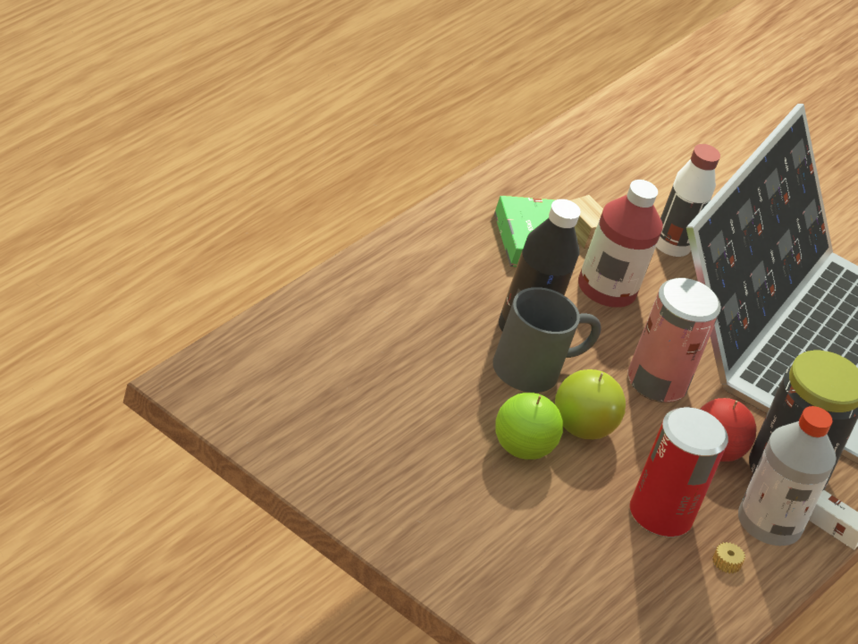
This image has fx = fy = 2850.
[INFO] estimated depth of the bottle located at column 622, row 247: 10 ft
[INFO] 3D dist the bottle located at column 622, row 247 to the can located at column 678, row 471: 1 ft
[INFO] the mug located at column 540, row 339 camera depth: 9 ft
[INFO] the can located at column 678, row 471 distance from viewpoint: 9 ft
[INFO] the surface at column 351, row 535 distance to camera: 9 ft
